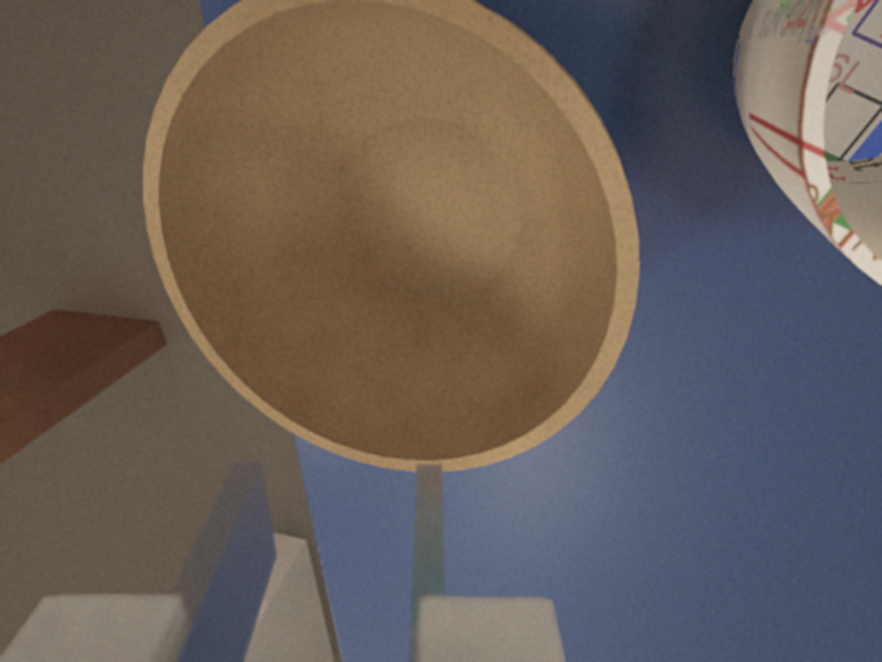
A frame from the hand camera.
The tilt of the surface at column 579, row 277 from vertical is 31°.
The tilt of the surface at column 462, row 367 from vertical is 33°.
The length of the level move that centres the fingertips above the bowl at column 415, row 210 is 1.0 in.
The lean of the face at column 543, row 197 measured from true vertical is 52°.
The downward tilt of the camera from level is 57°.
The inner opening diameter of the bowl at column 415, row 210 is 5.1 in.
